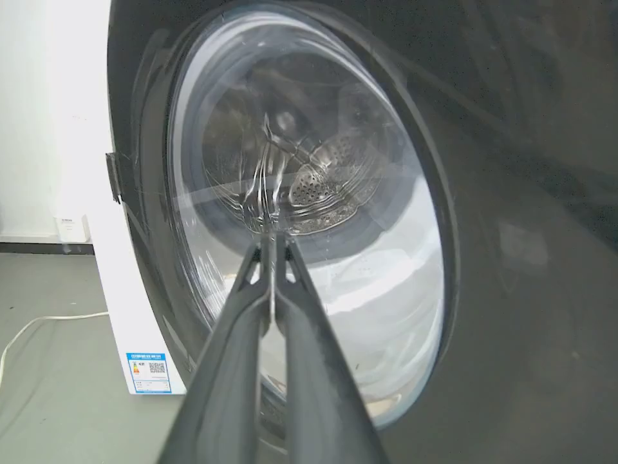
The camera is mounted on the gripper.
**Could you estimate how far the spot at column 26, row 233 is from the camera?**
954 millimetres.

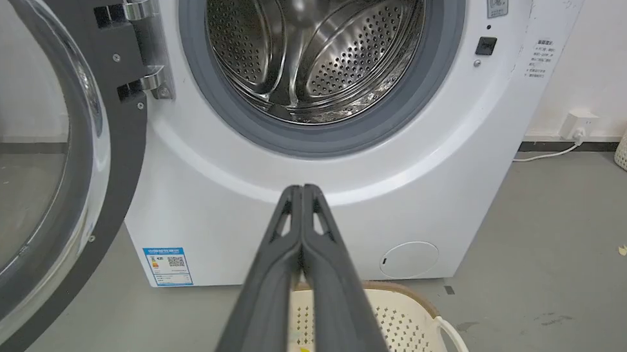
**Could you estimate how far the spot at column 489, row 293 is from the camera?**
658 millimetres.

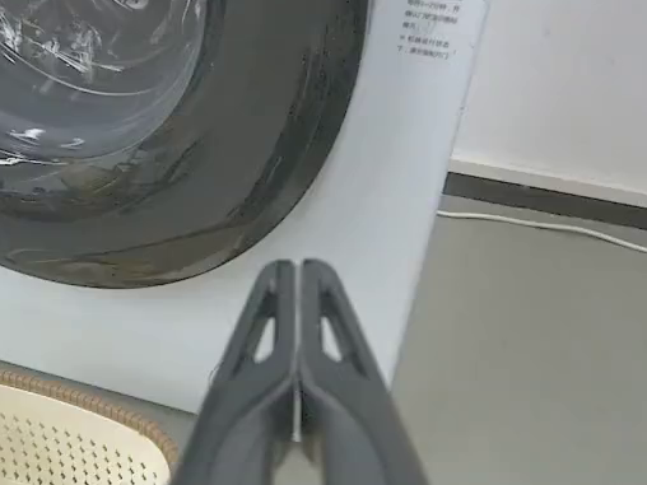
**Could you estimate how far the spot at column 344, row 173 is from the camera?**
418 millimetres.

